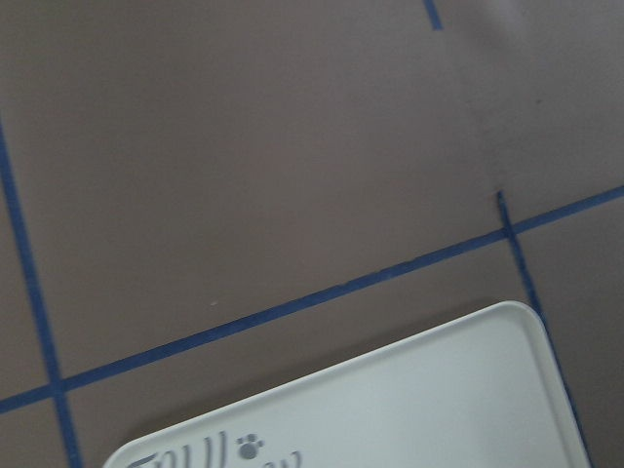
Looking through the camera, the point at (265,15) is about 41 cm away.
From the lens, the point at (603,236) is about 42 cm away.
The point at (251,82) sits 40 cm from the camera.
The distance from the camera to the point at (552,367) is 40 cm.
